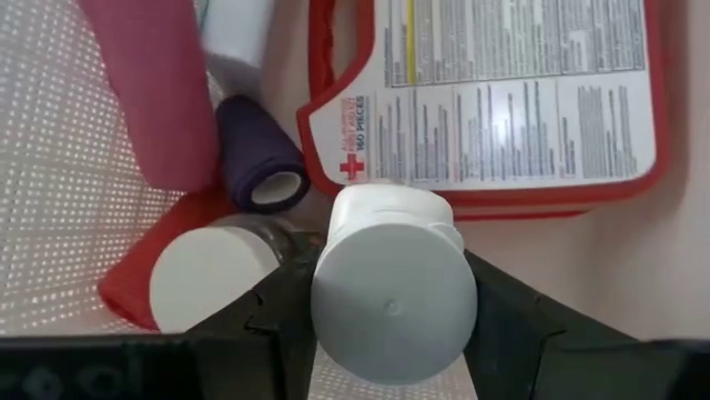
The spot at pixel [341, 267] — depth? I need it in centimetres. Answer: I'd estimate 8.2 centimetres.
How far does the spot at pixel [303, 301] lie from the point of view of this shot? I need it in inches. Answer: That's 3.0 inches.
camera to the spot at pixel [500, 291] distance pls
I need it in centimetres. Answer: Approximately 7.6 centimetres.
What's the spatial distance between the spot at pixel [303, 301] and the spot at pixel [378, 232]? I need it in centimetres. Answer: About 2.2 centimetres, straight-line.
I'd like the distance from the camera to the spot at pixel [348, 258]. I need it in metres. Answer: 0.082 metres from the camera.
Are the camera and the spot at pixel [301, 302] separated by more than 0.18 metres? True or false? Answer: false
